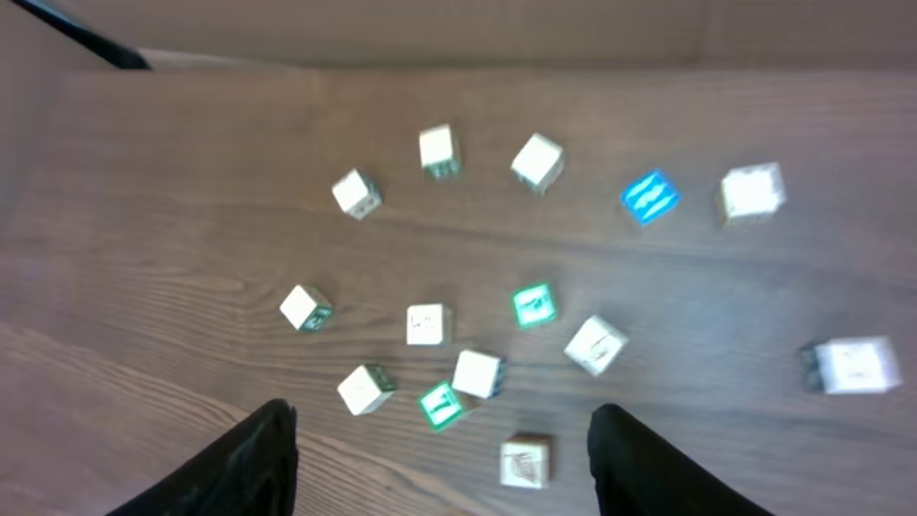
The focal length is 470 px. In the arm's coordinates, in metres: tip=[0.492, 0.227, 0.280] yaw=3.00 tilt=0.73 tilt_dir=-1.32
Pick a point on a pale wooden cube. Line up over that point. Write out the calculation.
Pale wooden cube: at (354, 191)
Where the gripper would land: (575, 383)
Offset right in the image ~ -0.188 m
Offset up in the image ~ 0.168 m
Image right, in the arm's axes = (cos(yaw), sin(yaw)) = (cos(3.00), sin(3.00)) = (-0.990, 0.141)
Image up, in the arm's axes = (-sin(yaw), cos(yaw)) = (-0.141, -0.990)
Move = offset right * image right + offset up * image up = -0.188 * (-0.990, 0.141) + 0.168 * (-0.141, -0.990) = (0.162, -0.193) m
Goal = tip + move = (0.492, 0.227) + (0.162, -0.193) = (0.654, 0.034) m
Length of the move = sqrt(0.162**2 + (-0.193)**2) = 0.252 m
Lined up before moving (within 0.02 m)? 0.252 >= 0.02, so no
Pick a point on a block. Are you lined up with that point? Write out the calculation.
Block: at (596, 343)
Where the gripper would land: (575, 383)
Offset right in the image ~ 0.019 m
Offset up in the image ~ 0.029 m
Image right, in the arm's axes = (cos(yaw), sin(yaw)) = (cos(3.00), sin(3.00)) = (-0.990, 0.141)
Image up, in the arm's axes = (-sin(yaw), cos(yaw)) = (-0.141, -0.990)
Move = offset right * image right + offset up * image up = 0.019 * (-0.990, 0.141) + 0.029 * (-0.141, -0.990) = (-0.023, -0.026) m
Goal = tip + move = (0.492, 0.227) + (-0.023, -0.026) = (0.469, 0.201) m
Length of the move = sqrt((-0.023)**2 + (-0.026)**2) = 0.035 m
Lined up (within 0.02 m)? 0.035 >= 0.02, so no
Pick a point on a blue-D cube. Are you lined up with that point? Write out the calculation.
Blue-D cube: at (651, 195)
Where the gripper would land: (575, 383)
Offset right in the image ~ 0.064 m
Offset up in the image ~ 0.134 m
Image right, in the arm's axes = (cos(yaw), sin(yaw)) = (cos(3.00), sin(3.00)) = (-0.990, 0.141)
Image up, in the arm's axes = (-sin(yaw), cos(yaw)) = (-0.141, -0.990)
Move = offset right * image right + offset up * image up = 0.064 * (-0.990, 0.141) + 0.134 * (-0.141, -0.990) = (-0.082, -0.124) m
Goal = tip + move = (0.492, 0.227) + (-0.082, -0.124) = (0.410, 0.103) m
Length of the move = sqrt((-0.082)**2 + (-0.124)**2) = 0.149 m
Lined up (within 0.02 m)? 0.149 >= 0.02, so no
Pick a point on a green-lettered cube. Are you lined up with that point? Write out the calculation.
Green-lettered cube: at (304, 307)
Where the gripper would land: (575, 383)
Offset right in the image ~ -0.235 m
Offset up in the image ~ 0.063 m
Image right, in the arm's axes = (cos(yaw), sin(yaw)) = (cos(3.00), sin(3.00)) = (-0.990, 0.141)
Image up, in the arm's axes = (-sin(yaw), cos(yaw)) = (-0.141, -0.990)
Move = offset right * image right + offset up * image up = -0.235 * (-0.990, 0.141) + 0.063 * (-0.141, -0.990) = (0.224, -0.096) m
Goal = tip + move = (0.492, 0.227) + (0.224, -0.096) = (0.716, 0.131) m
Length of the move = sqrt(0.224**2 + (-0.096)**2) = 0.244 m
Lined up (within 0.02 m)? 0.244 >= 0.02, so no
